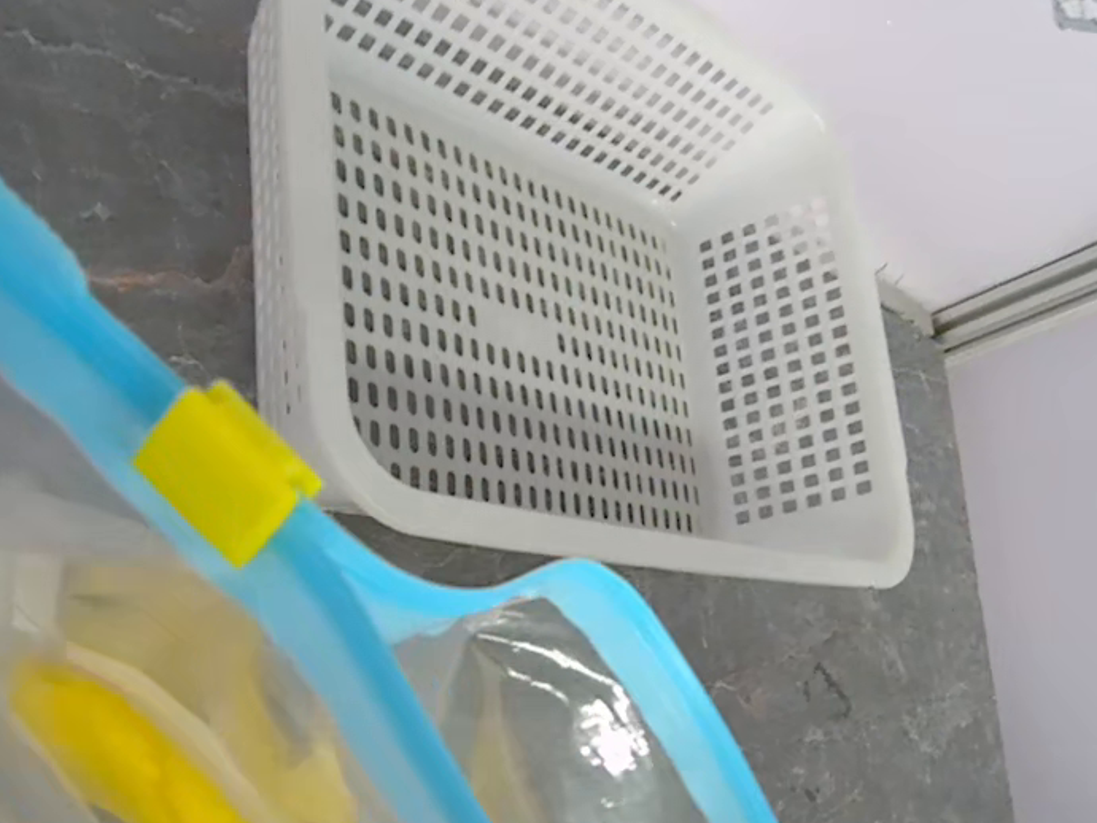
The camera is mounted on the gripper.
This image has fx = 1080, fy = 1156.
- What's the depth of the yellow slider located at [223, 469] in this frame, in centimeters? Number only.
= 9.9
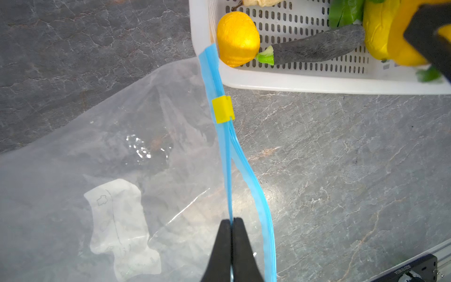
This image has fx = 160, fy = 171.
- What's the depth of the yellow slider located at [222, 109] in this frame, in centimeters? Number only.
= 9.1
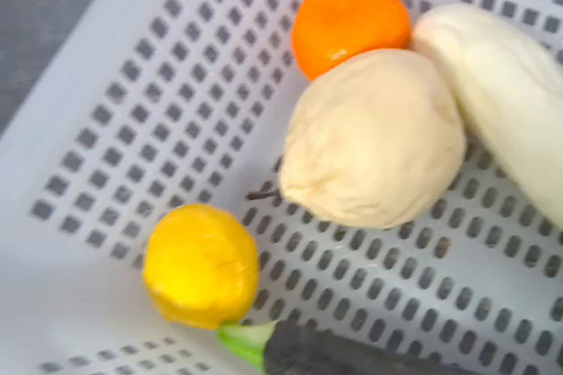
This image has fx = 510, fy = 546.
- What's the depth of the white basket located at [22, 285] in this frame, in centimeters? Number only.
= 19.3
